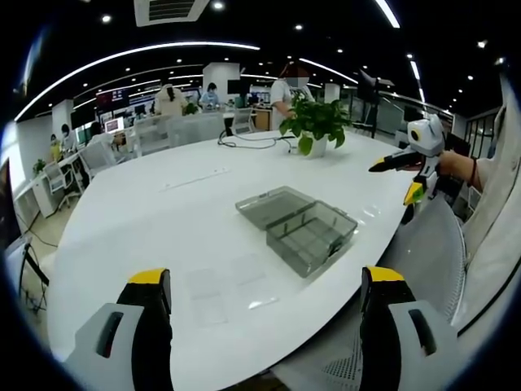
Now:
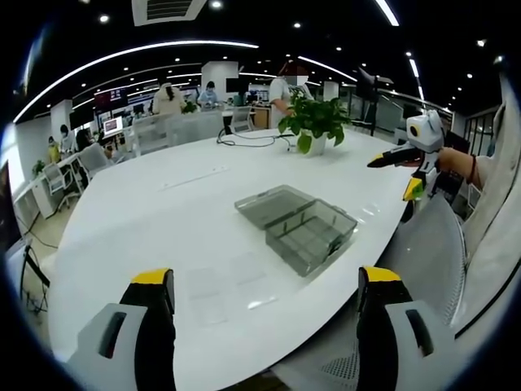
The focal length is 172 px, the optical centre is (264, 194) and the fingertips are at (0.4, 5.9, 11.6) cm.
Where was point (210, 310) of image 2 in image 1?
[210, 310]
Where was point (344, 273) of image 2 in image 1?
[345, 274]
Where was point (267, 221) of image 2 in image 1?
[268, 222]
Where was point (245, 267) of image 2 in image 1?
[248, 267]
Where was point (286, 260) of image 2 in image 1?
[286, 261]
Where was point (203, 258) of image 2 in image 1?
[205, 258]
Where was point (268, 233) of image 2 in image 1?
[269, 233]
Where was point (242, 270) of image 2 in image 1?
[246, 269]
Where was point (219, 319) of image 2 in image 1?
[219, 320]
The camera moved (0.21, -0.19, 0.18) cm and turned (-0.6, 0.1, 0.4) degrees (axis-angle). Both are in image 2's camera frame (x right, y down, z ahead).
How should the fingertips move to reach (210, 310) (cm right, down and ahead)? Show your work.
Same point in image 1: (210, 310)
Lens distortion: too large to triangulate
Depth by eye ≈ 20.9 cm
Right of the camera ≈ -8.2 cm
Down from the camera ≈ 17.6 cm
Offset = (right, down, depth) - fingertips = (-8.2, 17.6, 20.9) - (0.4, 5.9, 11.6) = (-8.6, 11.7, 9.3) cm
Between the fingers? no
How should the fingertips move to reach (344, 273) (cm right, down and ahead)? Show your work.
Same point in image 1: (345, 274)
Lens distortion: too large to triangulate
Depth by eye ≈ 26.6 cm
Right of the camera ≈ 14.7 cm
Down from the camera ≈ 14.4 cm
Offset = (right, down, depth) - fingertips = (14.7, 14.4, 26.6) - (0.4, 5.9, 11.6) = (14.3, 8.5, 15.0) cm
Between the fingers? no
